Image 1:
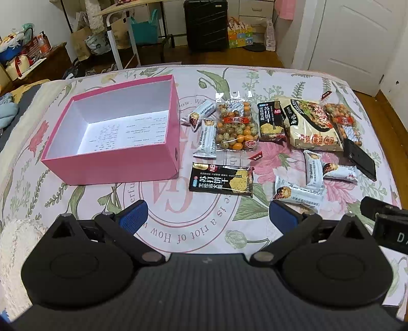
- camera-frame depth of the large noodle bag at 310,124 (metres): 0.379
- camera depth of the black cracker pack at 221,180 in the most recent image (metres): 0.350
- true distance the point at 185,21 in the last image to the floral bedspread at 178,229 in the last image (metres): 1.786
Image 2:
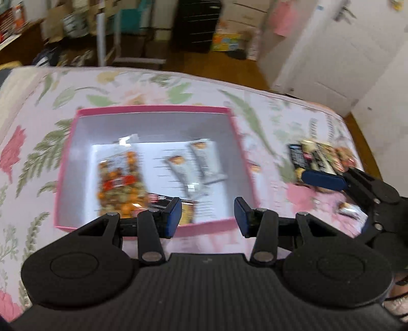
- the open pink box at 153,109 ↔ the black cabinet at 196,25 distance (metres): 1.372
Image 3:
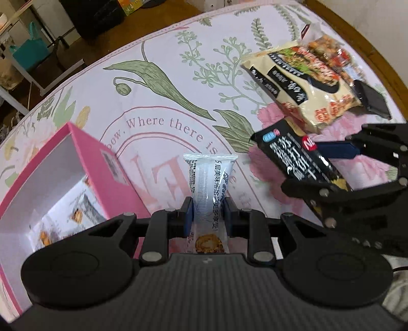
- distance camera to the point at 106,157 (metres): 0.214
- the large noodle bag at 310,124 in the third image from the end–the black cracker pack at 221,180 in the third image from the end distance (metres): 0.237
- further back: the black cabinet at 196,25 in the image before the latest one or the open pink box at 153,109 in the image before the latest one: black cabinet
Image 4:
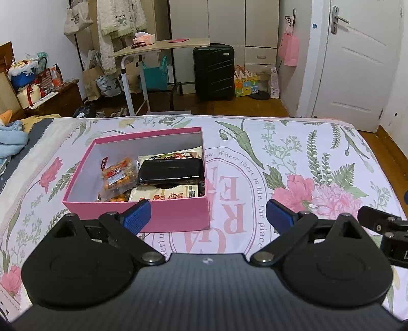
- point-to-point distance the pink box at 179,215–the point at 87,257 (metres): 0.274
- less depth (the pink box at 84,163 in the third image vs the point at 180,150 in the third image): pink box at 84,163 in the third image
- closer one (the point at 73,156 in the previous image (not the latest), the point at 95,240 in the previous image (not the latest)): point at 95,240 in the previous image (not the latest)
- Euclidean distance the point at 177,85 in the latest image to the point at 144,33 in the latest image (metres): 0.711
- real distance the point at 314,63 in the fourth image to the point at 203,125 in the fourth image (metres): 1.107
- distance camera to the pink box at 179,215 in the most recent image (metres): 0.318
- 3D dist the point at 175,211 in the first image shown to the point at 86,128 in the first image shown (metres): 0.371
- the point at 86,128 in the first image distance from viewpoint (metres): 0.472
